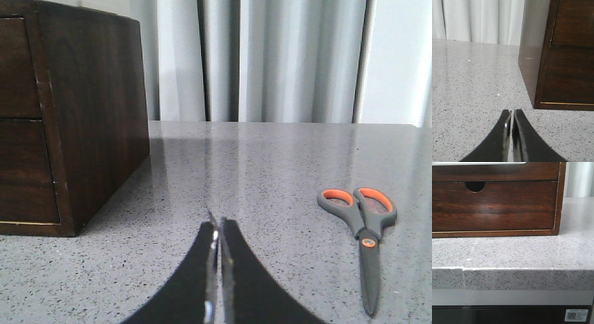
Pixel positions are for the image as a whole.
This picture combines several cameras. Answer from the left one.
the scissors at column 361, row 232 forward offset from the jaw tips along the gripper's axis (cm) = 16.3
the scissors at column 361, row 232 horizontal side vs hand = right
